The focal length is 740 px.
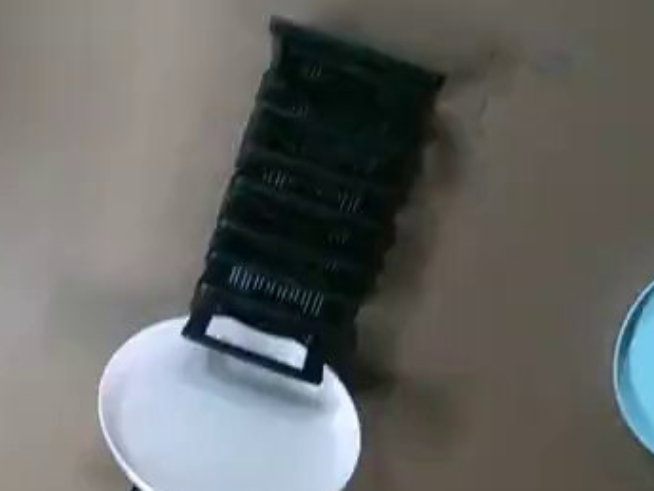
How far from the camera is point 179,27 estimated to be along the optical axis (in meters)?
0.56

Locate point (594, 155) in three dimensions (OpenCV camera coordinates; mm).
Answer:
(197, -66, 574)

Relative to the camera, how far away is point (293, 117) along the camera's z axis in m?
0.54

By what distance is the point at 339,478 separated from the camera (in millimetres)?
486

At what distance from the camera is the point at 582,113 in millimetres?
570

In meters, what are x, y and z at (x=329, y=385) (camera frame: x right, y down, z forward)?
(0.001, 0.106, 0.552)

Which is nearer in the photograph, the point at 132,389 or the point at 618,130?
the point at 132,389

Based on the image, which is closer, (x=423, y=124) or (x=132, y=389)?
(x=132, y=389)

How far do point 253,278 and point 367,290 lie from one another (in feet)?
0.31

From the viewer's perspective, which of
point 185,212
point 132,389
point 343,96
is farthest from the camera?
point 185,212

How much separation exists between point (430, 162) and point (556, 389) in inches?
8.14

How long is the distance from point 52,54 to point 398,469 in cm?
43.3

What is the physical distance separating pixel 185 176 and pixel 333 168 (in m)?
0.12

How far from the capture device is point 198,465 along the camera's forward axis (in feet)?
1.56

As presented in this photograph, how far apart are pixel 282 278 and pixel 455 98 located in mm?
187

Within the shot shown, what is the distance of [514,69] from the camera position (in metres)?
0.57

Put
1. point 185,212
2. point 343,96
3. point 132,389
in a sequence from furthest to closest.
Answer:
point 185,212 → point 343,96 → point 132,389

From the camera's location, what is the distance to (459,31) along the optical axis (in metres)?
0.56

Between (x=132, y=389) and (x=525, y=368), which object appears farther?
(x=525, y=368)

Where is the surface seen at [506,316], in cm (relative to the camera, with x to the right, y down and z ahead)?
(14.0, 5.7, 58.9)

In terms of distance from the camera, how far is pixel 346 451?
50.9cm

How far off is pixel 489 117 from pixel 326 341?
0.21 metres

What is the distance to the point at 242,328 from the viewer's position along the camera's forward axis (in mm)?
552
